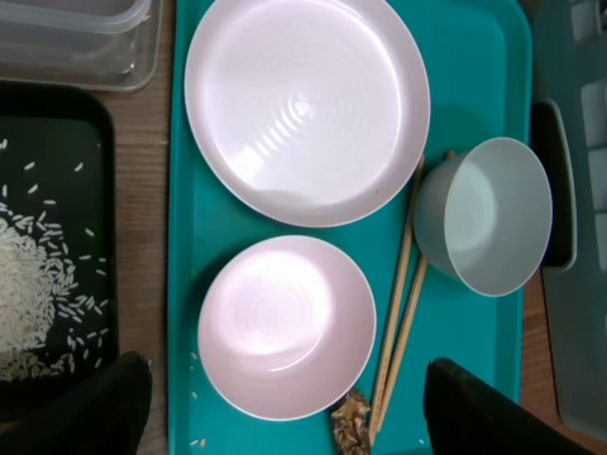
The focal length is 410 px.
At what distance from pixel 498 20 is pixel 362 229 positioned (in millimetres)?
225

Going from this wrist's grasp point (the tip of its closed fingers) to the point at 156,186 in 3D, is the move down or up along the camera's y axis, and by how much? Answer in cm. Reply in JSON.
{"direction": "up", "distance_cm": 6.2}

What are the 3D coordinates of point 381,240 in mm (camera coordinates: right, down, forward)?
(63, 11, 337)

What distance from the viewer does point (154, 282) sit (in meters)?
0.281

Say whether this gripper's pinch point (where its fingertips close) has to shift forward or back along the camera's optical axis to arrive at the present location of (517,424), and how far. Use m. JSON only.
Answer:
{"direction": "back", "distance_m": 0.031}

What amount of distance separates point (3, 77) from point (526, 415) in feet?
1.008

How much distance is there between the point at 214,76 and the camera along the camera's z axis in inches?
11.01

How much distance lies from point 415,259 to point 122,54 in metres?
0.268

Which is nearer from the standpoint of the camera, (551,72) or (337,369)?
(337,369)

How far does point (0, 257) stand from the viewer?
0.805ft

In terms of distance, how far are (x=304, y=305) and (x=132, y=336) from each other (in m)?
0.123

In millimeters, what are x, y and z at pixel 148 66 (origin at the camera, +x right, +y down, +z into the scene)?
(-104, -108, 270)

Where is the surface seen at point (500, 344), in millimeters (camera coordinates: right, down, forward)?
(178, 106, 377)

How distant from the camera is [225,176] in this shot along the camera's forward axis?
0.907ft

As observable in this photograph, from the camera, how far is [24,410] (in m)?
0.241

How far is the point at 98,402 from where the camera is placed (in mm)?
69

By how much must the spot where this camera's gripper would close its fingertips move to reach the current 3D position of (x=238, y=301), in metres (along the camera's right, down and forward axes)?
(-0.042, 0.018, 0.193)

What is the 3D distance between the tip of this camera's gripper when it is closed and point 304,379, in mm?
215

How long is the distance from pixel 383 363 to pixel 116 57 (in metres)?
0.299

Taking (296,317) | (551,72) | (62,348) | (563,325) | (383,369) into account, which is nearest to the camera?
(62,348)

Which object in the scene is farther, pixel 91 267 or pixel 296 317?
pixel 296 317

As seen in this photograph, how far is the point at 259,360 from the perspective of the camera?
29.9 centimetres

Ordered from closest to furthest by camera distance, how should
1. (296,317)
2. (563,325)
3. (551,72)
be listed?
(296,317), (551,72), (563,325)

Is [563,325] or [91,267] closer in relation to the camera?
[91,267]

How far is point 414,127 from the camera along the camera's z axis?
327mm

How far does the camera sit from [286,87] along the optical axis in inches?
11.84

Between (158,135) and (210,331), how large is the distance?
13.8 cm
